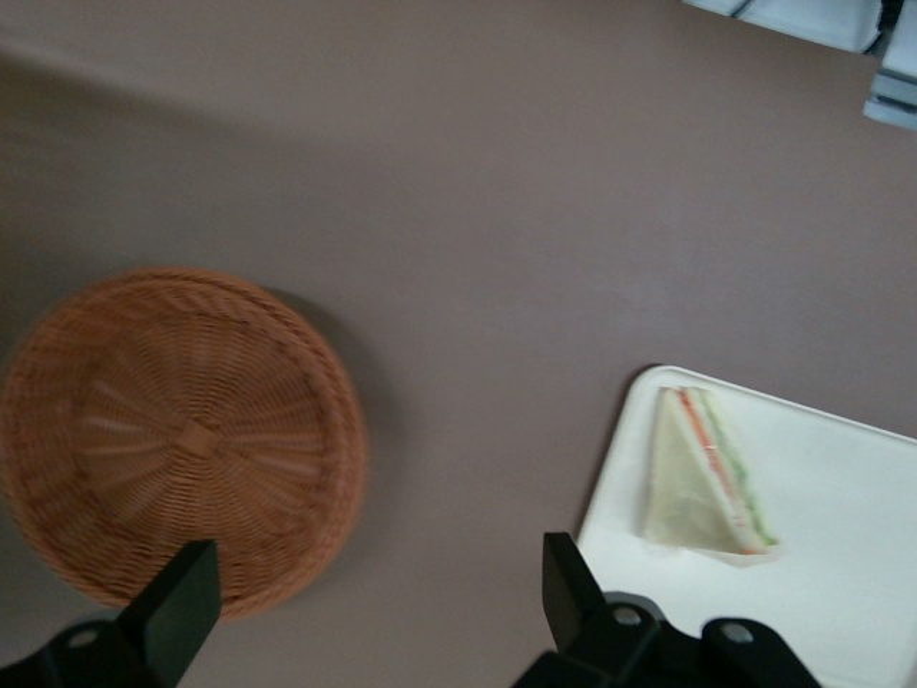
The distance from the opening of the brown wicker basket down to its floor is 1.8 in.
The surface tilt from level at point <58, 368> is 60°.
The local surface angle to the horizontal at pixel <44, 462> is 59°.
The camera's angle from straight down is 6°.
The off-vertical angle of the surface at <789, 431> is 90°.
